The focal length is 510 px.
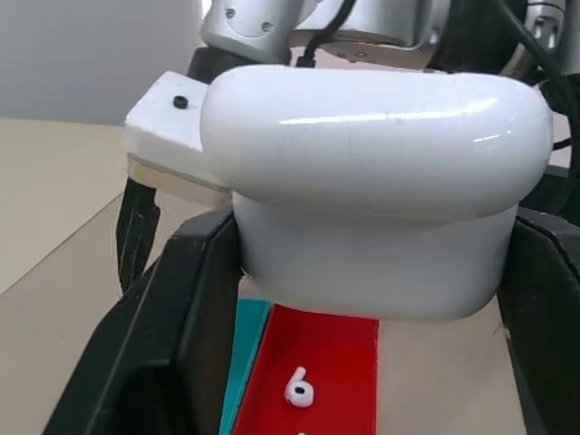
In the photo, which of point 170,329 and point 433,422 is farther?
point 433,422

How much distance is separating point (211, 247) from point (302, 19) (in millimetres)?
212

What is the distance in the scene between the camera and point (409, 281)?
0.090m

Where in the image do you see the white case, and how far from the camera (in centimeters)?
(376,195), 7.5 centimeters

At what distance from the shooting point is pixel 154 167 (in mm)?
226

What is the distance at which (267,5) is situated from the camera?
0.824 feet

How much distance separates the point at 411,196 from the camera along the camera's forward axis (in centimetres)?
7.4

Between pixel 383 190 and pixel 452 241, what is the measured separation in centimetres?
1.9

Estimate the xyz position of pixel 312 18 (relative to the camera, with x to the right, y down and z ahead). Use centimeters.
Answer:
(1.2, -10.6, 26.3)

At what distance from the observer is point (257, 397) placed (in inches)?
11.41

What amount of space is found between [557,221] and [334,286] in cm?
4.1

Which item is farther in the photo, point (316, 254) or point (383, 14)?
point (383, 14)

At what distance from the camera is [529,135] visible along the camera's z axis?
0.229ft

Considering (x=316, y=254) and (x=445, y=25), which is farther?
(x=445, y=25)

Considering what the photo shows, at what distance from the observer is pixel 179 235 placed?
0.087 metres

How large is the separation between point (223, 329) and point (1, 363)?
0.310 m

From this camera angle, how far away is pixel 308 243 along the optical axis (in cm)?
9.1

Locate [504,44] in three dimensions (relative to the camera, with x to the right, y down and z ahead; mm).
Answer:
(118, -95, 265)
